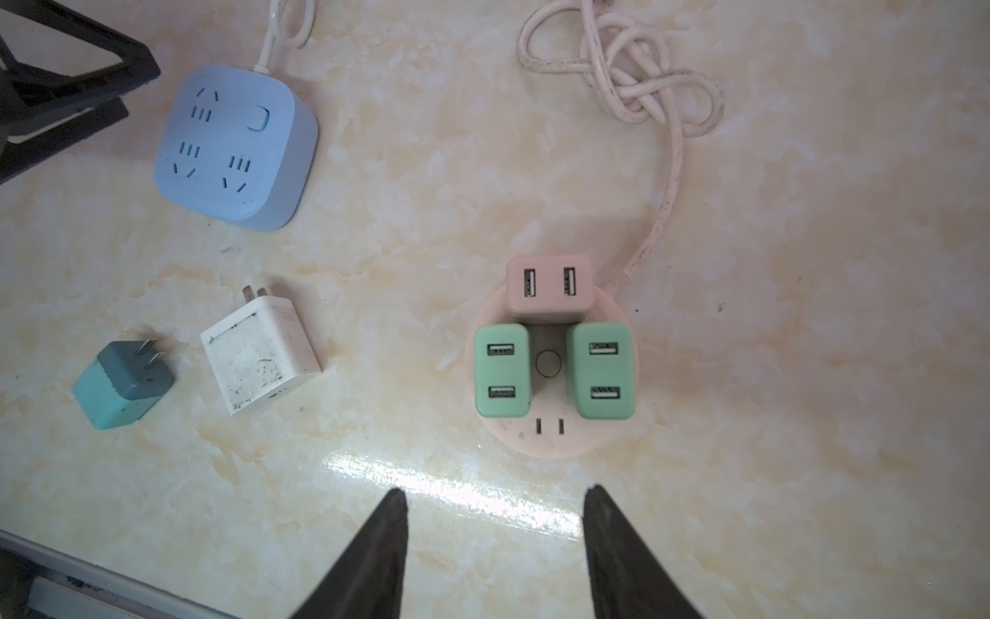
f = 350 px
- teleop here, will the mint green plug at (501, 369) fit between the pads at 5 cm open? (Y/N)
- Y.
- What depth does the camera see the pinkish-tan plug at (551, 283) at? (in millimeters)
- Approximately 159 mm.
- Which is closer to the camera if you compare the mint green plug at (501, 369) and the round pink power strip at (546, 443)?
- The mint green plug.
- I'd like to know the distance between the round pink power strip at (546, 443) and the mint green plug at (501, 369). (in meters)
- Approximately 0.065 m.
